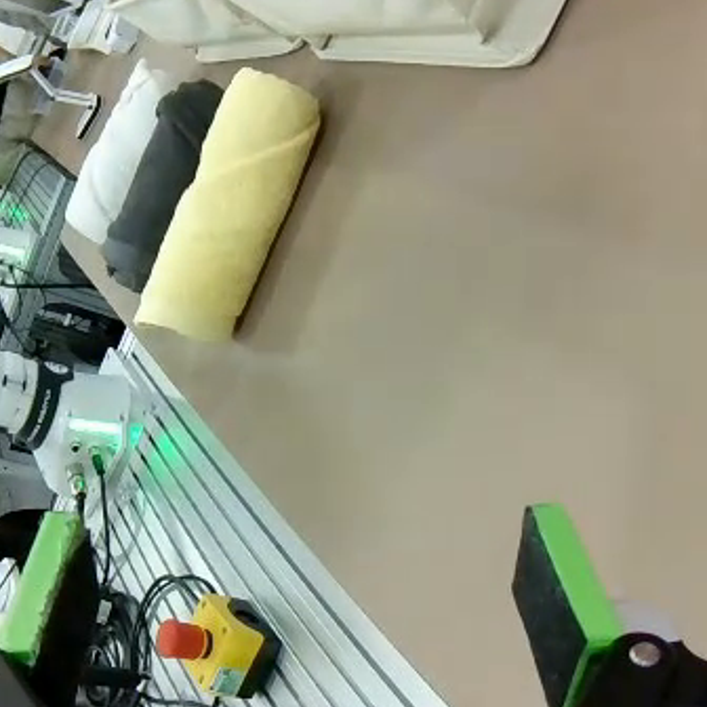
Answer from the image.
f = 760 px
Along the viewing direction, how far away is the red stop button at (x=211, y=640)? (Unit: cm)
The red stop button at (x=211, y=640) sits about 66.5 centimetres away.
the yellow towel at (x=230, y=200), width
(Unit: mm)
Just about 80 millimetres.
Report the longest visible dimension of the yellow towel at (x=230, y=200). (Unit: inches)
It's 8.2 inches long.
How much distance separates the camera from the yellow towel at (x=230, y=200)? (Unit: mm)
Somewhere near 565 millimetres.
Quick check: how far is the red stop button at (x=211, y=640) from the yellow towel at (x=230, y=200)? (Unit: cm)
Around 40.0 centimetres, point to point.
